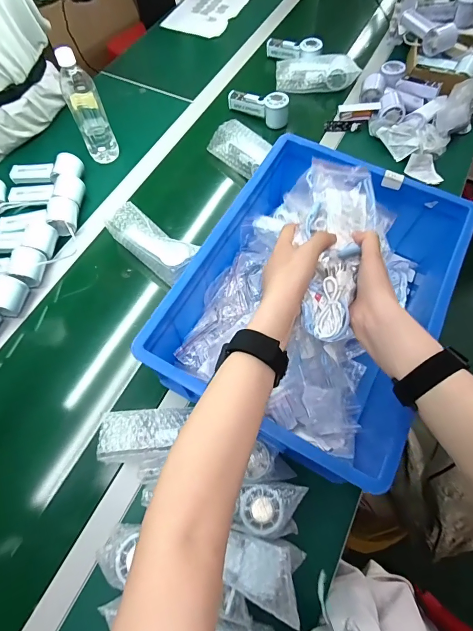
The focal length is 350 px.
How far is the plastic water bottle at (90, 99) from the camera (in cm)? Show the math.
Edge pixels: (59, 46), (110, 163)
Physical size ≈ 26.6 cm
Apparent size = √((110 - 59)² + (163 - 46)²) = 128 px
Distance = focal length × physical size / apparent size = 350 × 26.6 / 128 = 72.7 cm
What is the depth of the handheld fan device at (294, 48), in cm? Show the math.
Edge pixels: (265, 49), (322, 48)
Physical size ≈ 15.3 cm
Apparent size = √((322 - 265)² + (49 - 48)²) = 57 px
Distance = focal length × physical size / apparent size = 350 × 15.3 / 57 = 93.9 cm
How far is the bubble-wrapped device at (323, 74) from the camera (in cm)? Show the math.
Edge pixels: (275, 77), (361, 71)
Physical size ≈ 22.5 cm
Apparent size = √((361 - 275)² + (77 - 71)²) = 86 px
Distance = focal length × physical size / apparent size = 350 × 22.5 / 86 = 91.6 cm
